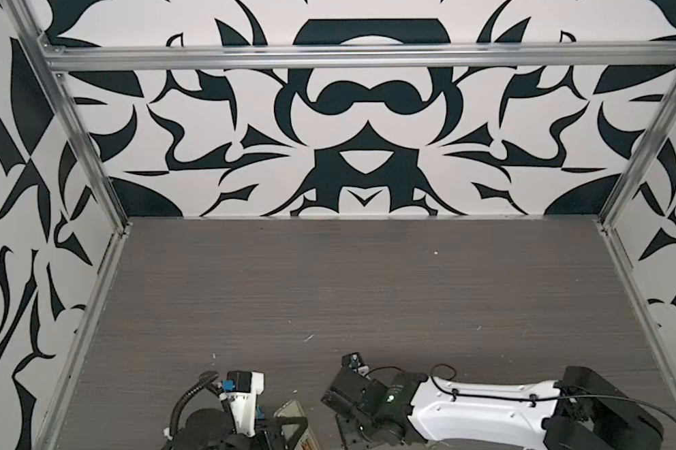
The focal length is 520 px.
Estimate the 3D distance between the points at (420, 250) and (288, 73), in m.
0.473
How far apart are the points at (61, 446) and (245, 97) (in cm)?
72.7
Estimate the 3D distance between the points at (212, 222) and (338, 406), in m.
0.687
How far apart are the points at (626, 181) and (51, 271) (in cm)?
123.3
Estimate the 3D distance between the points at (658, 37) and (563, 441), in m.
0.836
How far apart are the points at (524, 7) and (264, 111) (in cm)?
51.8
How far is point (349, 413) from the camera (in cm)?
69.9
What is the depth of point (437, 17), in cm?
91.6
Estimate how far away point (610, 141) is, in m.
1.125
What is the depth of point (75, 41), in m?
0.936
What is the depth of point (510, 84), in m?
1.015
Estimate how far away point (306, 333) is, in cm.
102.9
